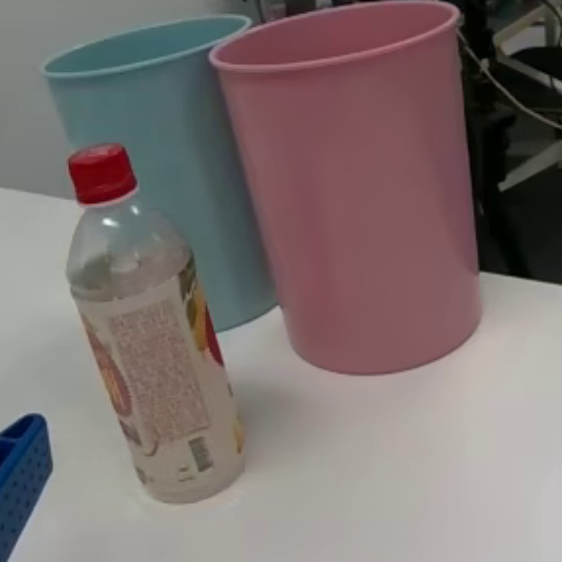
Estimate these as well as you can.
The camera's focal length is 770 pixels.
Query: Check whether the width of the bottle is under 2.7 centimeters.
Result: Nope.
Query: What is the distance between the camera and the pink bin in cm?
Result: 46.4
